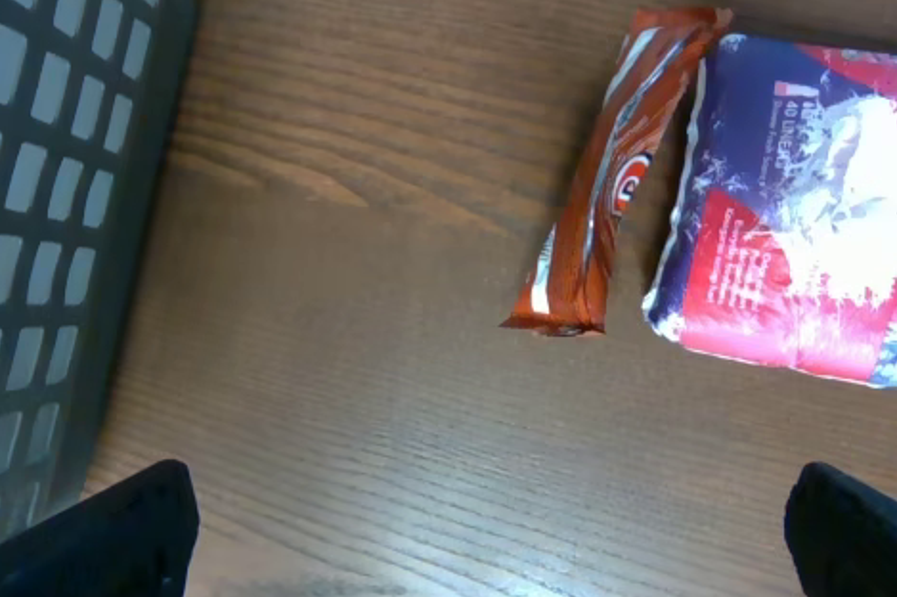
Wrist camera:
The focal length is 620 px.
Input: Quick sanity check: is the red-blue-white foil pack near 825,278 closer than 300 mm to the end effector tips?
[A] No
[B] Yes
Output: B
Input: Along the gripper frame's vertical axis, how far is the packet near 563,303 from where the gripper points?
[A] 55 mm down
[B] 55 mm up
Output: A
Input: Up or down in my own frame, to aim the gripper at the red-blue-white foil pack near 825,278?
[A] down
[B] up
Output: A
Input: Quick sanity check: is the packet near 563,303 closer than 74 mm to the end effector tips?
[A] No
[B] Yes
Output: A
